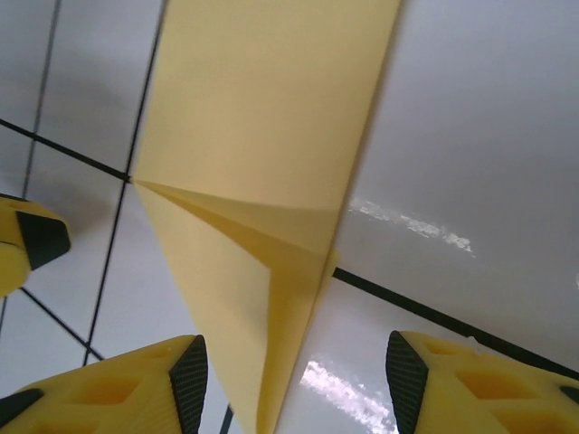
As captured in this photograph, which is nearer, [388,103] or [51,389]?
[51,389]

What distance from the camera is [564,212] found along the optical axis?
0.095 m

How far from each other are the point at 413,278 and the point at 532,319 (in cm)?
3.3

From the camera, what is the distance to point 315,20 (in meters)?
0.132

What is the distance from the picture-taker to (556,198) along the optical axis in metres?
0.096

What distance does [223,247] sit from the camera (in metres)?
0.152

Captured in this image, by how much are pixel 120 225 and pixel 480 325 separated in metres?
0.170

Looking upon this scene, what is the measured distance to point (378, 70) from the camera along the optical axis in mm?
120

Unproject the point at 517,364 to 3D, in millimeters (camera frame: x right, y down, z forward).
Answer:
(45, 29, 71)

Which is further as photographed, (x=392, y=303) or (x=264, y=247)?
(x=264, y=247)

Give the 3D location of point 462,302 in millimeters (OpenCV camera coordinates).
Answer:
(52, 25, 107)

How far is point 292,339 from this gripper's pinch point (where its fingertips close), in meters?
0.044

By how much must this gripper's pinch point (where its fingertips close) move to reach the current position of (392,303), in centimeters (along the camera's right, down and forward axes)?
(3.2, -0.7, 2.5)

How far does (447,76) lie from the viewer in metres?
0.110

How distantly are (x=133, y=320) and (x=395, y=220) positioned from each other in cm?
14.2

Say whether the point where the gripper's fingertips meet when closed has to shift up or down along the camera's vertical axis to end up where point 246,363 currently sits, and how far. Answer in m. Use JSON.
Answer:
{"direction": "down", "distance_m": 0.024}

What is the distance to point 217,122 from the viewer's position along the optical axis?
155 millimetres

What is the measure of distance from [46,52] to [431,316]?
0.267m

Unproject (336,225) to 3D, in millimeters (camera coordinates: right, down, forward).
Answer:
(17, 2, 127)

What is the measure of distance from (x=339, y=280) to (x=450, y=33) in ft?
0.285

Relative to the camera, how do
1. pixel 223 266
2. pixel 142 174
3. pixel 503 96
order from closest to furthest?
pixel 503 96
pixel 223 266
pixel 142 174

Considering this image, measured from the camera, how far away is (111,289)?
191 millimetres

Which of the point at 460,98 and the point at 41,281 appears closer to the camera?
the point at 460,98

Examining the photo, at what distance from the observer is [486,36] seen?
4.11 inches

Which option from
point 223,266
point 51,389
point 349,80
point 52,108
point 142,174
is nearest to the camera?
point 51,389

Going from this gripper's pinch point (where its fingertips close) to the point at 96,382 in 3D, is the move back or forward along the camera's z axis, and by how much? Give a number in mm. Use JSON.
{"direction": "back", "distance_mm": 23}

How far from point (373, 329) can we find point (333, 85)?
87 millimetres
